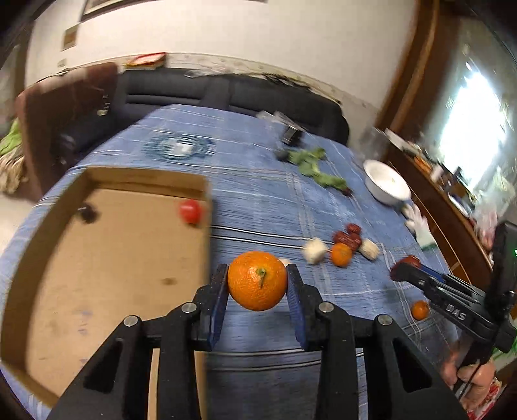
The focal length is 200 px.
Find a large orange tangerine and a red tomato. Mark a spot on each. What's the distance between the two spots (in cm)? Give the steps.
Large orange tangerine: at (258, 280), depth ≈ 10.0 cm
Red tomato: at (191, 211), depth ≈ 22.8 cm
Difference across the image ≈ 8.9 cm
Depth difference = 22.8 - 10.0 = 12.8 cm
Total distance = √(difference across the image² + depth difference²) = √(8.9² + 12.8²) = 15.6 cm
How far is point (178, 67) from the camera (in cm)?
113.8
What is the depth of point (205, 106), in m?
1.133
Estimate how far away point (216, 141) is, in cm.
43.4
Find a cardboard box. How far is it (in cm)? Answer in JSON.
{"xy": [97, 181], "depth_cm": 22.7}
